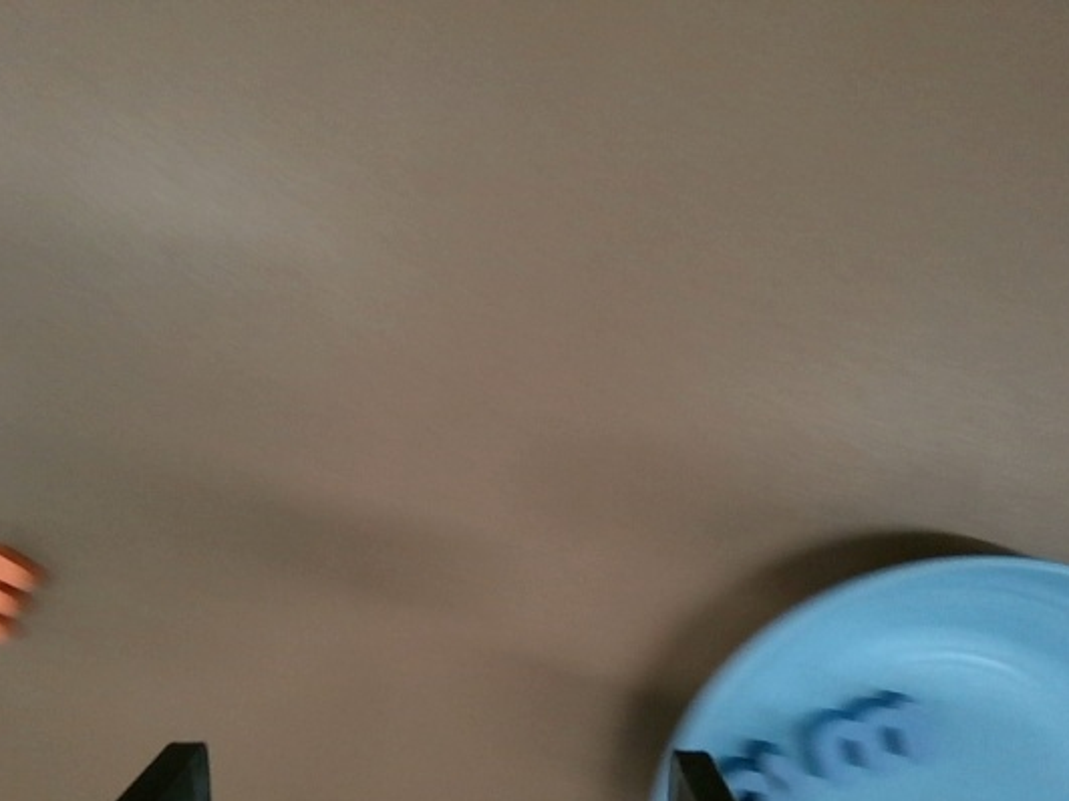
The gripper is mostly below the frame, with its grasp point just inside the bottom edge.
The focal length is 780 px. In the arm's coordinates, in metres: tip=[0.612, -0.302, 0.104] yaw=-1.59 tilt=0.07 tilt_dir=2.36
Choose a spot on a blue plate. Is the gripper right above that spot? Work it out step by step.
Blue plate: at (923, 725)
Going straight down, the gripper lands at: (474, 626)
Error right in the image ≈ 0.152 m
Error up in the image ≈ -0.032 m
Image right, in the arm's axes = (cos(yaw), sin(yaw)) = (cos(-1.59), sin(-1.59)) = (-0.019, -1.000)
Image up, in the arm's axes = (-sin(yaw), cos(yaw)) = (1.000, -0.019)
Move = error right × image right + error up × image up = 0.152 × (-0.019, -1.000) + (-0.032) × (1.000, -0.019) = (-0.035, -0.151) m
New position = tip + move = (0.612, -0.302) + (-0.035, -0.151) = (0.577, -0.453) m
Distance to move = √((-0.035)² + (-0.151)²) = 0.155 m
Lined up (within 0.02 m)? 0.155 ≥ 0.02, so no
